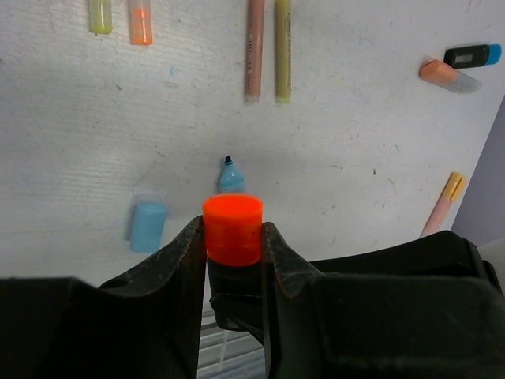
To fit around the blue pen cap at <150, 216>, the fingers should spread 2 centimeters.
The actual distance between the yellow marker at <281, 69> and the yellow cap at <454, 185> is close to 38 centimeters.
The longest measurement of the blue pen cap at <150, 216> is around 4 centimeters.
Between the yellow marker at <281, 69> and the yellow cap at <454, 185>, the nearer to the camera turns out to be the yellow marker.
